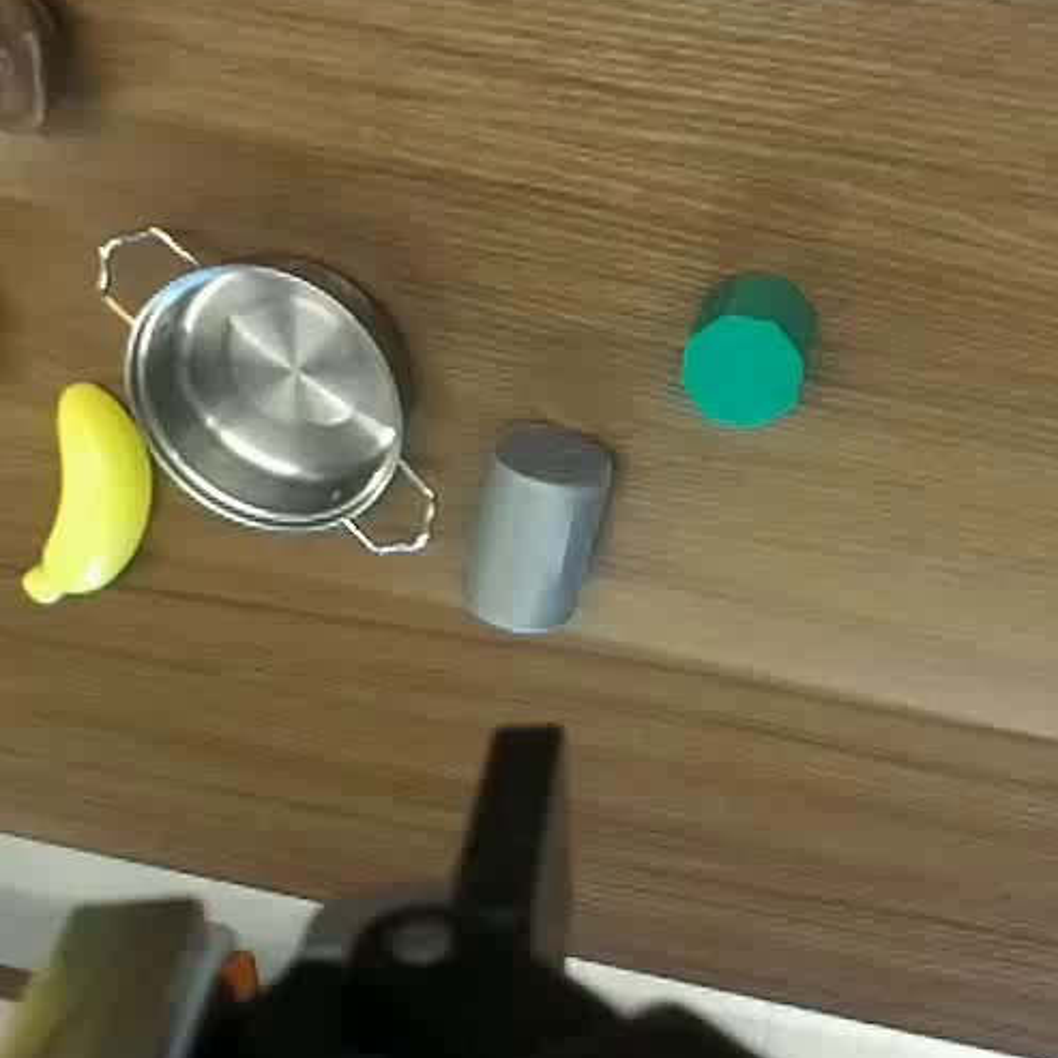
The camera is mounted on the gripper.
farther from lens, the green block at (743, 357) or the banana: The banana
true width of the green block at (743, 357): 38 millimetres
